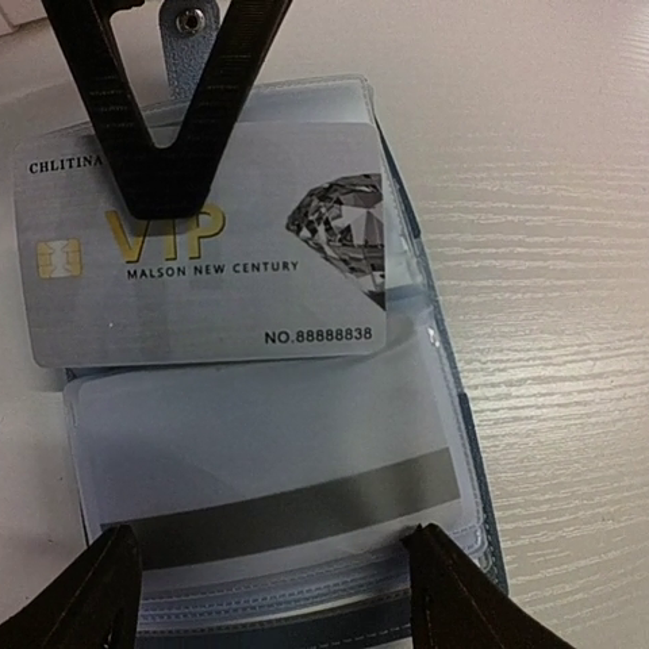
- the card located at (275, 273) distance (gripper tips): 6.3 cm
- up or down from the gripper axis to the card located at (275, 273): up
